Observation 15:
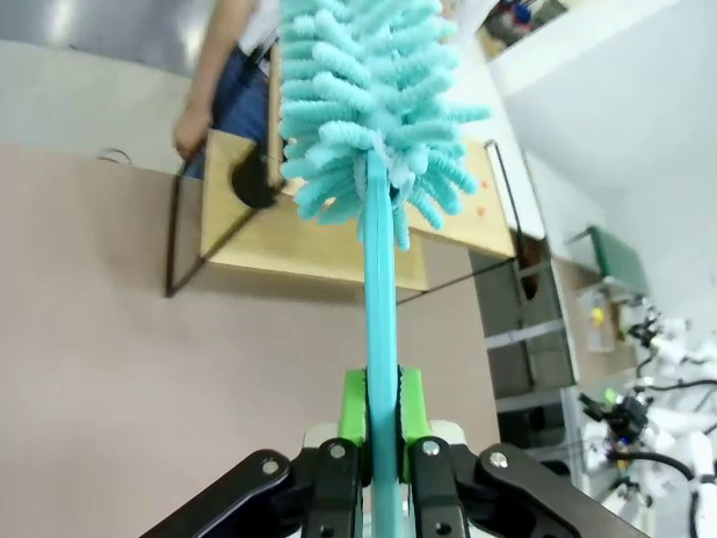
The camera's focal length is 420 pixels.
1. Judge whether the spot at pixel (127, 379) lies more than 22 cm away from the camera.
yes
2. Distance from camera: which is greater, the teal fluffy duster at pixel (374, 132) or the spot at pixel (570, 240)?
the spot at pixel (570, 240)
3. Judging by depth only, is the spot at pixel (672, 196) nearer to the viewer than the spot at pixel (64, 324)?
no
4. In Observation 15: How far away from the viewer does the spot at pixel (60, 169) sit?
around 52.8 cm
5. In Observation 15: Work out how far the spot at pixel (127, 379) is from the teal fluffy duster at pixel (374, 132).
around 54.4 cm
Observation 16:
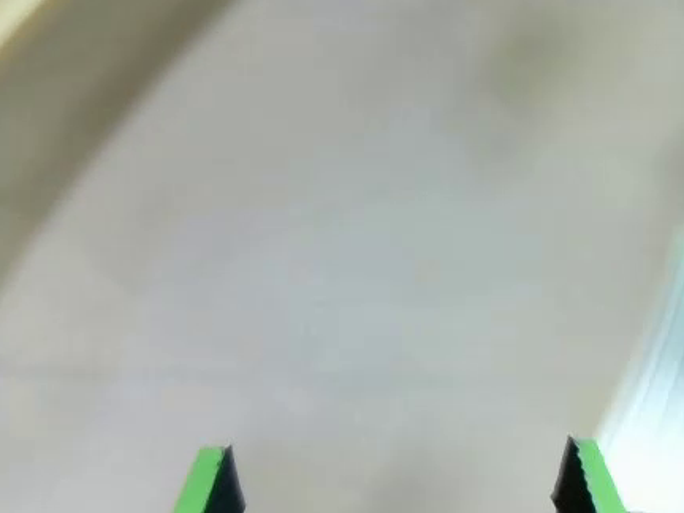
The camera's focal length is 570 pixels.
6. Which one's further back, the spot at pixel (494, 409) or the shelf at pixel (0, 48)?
the spot at pixel (494, 409)
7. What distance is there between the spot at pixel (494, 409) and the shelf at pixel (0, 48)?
around 32.8 cm
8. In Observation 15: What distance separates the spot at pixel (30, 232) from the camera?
around 47.6 cm
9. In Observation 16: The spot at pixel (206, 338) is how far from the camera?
around 32.8 cm
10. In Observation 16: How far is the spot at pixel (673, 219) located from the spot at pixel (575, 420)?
around 18.1 cm
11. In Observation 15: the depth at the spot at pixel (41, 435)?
around 40.6 cm
